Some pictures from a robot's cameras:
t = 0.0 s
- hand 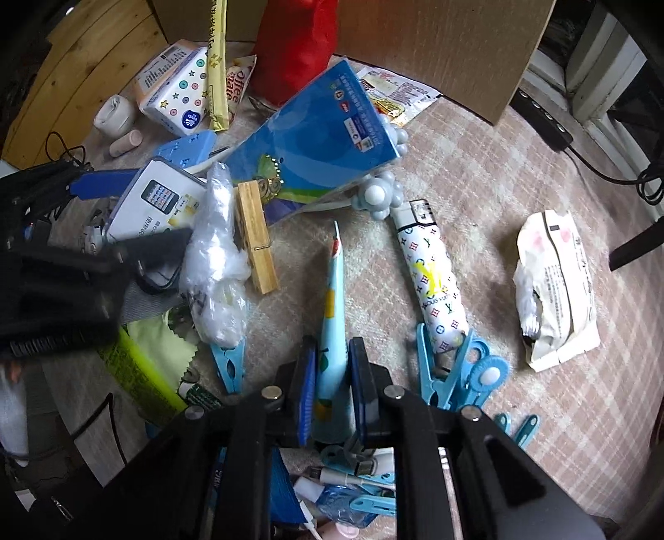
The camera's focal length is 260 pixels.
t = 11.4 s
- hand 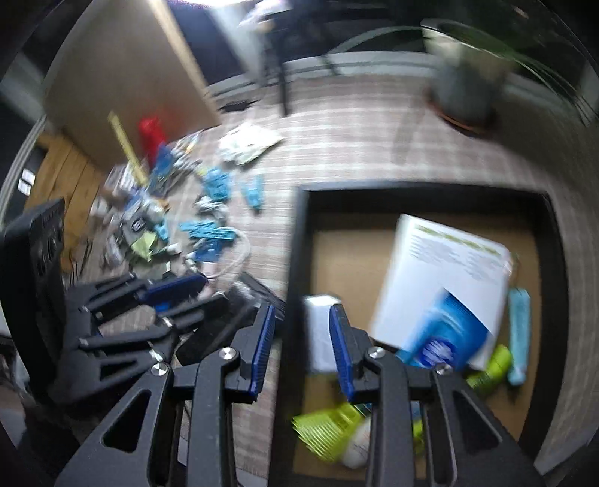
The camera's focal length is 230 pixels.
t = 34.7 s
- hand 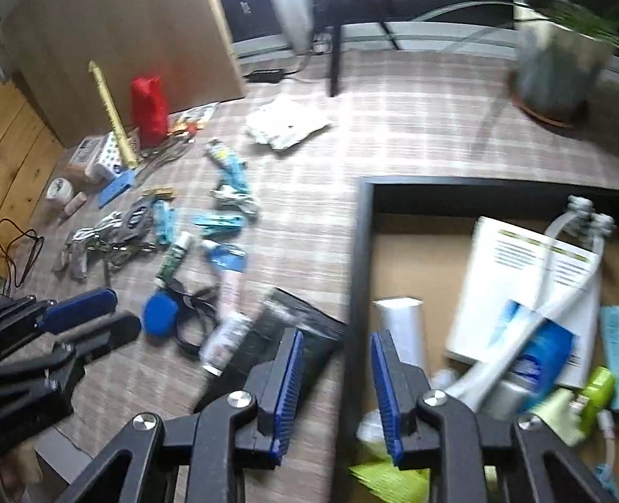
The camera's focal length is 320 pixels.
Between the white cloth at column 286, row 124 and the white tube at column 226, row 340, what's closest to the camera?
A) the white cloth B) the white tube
B) the white tube

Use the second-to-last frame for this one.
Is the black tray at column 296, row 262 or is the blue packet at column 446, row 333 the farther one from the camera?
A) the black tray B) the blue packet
A) the black tray

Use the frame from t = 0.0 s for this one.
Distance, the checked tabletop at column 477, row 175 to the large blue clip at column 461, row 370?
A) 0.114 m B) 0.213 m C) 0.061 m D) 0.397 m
A) 0.114 m

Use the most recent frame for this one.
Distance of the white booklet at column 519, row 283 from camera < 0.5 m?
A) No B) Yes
B) Yes

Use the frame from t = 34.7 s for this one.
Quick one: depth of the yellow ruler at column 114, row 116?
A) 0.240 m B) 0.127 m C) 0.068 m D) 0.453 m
D) 0.453 m

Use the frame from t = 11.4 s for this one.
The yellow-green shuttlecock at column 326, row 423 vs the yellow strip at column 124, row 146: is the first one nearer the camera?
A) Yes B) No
A) Yes

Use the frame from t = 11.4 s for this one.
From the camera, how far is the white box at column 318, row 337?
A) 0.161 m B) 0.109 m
A) 0.161 m

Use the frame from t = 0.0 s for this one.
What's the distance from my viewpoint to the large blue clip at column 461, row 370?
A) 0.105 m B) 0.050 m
A) 0.105 m

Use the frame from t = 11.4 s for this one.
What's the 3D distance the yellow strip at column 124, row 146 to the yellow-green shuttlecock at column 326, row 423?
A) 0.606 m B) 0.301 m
A) 0.606 m

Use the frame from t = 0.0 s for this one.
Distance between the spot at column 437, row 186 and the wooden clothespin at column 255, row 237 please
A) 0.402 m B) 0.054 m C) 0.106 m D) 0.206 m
C) 0.106 m

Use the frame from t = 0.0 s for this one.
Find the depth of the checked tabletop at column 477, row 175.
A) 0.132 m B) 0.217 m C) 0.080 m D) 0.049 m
A) 0.132 m

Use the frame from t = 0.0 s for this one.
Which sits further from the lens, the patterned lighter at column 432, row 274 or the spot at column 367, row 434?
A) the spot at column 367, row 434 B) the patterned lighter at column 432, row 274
B) the patterned lighter at column 432, row 274

